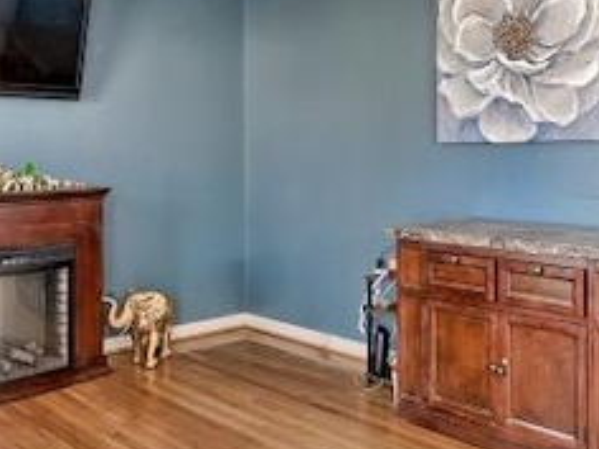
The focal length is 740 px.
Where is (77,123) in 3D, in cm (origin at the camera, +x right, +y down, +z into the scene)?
(-136, -64, 453)

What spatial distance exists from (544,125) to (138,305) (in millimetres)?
2514

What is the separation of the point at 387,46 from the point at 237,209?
172 centimetres

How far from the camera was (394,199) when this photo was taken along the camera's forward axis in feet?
14.3

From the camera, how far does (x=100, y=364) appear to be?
4268 mm

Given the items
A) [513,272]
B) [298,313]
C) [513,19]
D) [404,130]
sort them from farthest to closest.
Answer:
1. [298,313]
2. [404,130]
3. [513,19]
4. [513,272]

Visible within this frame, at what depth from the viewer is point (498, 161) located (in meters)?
3.76

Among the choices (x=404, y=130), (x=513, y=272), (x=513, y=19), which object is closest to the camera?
(x=513, y=272)

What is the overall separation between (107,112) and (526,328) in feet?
9.62

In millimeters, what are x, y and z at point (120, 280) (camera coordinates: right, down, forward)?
(-1139, 339, 4805)

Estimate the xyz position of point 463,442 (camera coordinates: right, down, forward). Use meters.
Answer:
(0.71, 0.93, 3.25)

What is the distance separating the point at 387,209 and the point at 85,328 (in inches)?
72.9

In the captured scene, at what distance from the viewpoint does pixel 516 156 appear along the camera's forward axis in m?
3.69

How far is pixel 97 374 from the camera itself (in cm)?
422

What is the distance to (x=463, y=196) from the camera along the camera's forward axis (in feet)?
13.0

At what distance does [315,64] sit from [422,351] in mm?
2154

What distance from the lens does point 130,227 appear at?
4.83m

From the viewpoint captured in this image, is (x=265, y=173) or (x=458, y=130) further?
(x=265, y=173)

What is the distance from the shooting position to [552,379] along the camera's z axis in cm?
293

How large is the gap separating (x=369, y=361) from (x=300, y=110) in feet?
5.73

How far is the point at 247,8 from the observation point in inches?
206

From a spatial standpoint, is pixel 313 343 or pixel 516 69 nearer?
pixel 516 69

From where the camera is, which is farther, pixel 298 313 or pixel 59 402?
pixel 298 313
